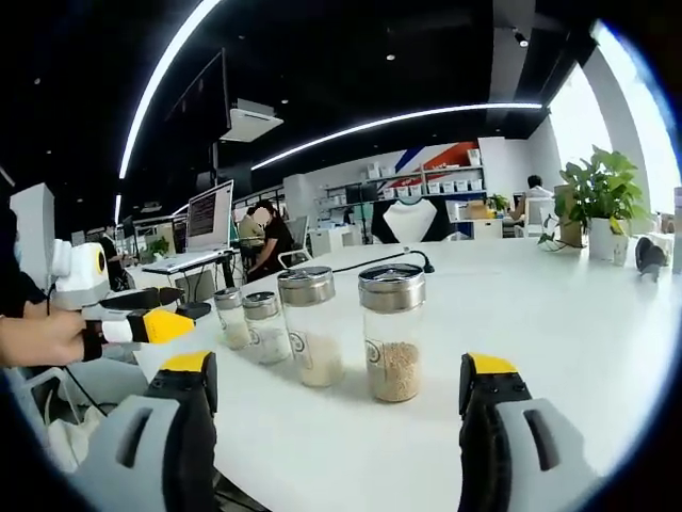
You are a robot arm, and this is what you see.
### How far does the camera sit from the spot at (357, 340)? Say it as you would aloud.
Thirty centimetres.

### Next, the distance between the spot at (483, 366) and the spot at (270, 229). Say it as you would aloud.
Two hundred twenty-seven centimetres.

### Is the spot at (401, 168) nearer than 1000 centimetres to the camera or not?
Yes.

### I'd like the distance from the camera to the spot at (483, 366). Say it as you would aloud.
Eight centimetres.

### Depth to the spot at (270, 229), please. Say it as you would aloud.
Two hundred nineteen centimetres.

### I want to know how far the spot at (346, 82) is from the spot at (401, 168). Say it as you would aloud.
Two hundred eighty-nine centimetres.

